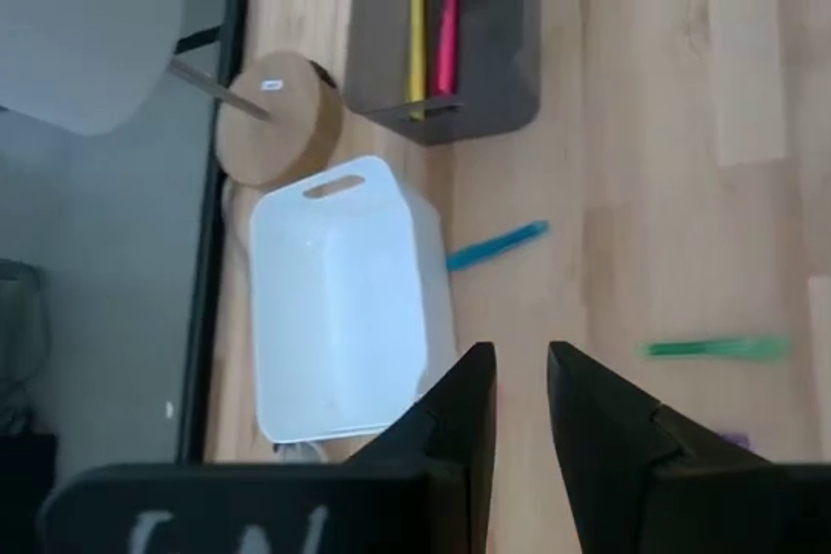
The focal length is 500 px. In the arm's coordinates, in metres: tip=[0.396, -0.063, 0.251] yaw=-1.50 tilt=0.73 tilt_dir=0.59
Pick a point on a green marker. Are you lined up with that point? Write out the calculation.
Green marker: at (768, 347)
Where the gripper would land if it went straight down: (651, 400)
Offset right in the picture ≈ 0.073 m
Offset up in the picture ≈ 0.031 m
Picture right, in the arm's axes = (cos(yaw), sin(yaw)) = (cos(-1.50), sin(-1.50)) = (0.071, -0.997)
Picture up, in the arm's axes = (-sin(yaw), cos(yaw)) = (0.997, 0.071)
Move = offset right × picture right + offset up × picture up = 0.073 × (0.071, -0.997) + 0.031 × (0.997, 0.071) = (0.036, -0.071) m
New position = tip + move = (0.396, -0.063) + (0.036, -0.071) = (0.432, -0.134) m
Distance to move = √(0.036² + (-0.071)²) = 0.080 m
Lined up (within 0.02 m)? 0.080 ≥ 0.02, so no
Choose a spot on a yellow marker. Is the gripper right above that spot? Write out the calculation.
Yellow marker: at (416, 86)
Where the gripper would land if it went straight down: (651, 400)
Offset right in the picture ≈ -0.171 m
Offset up in the picture ≈ 0.272 m
Picture right, in the arm's axes = (cos(yaw), sin(yaw)) = (cos(-1.50), sin(-1.50)) = (0.071, -0.997)
Picture up, in the arm's axes = (-sin(yaw), cos(yaw)) = (0.997, 0.071)
Move = offset right × picture right + offset up × picture up = -0.171 × (0.071, -0.997) + 0.272 × (0.997, 0.071) = (0.259, 0.190) m
New position = tip + move = (0.396, -0.063) + (0.259, 0.190) = (0.655, 0.127) m
Distance to move = √(0.259² + 0.190²) = 0.321 m
Lined up (within 0.02 m)? 0.321 ≥ 0.02, so no
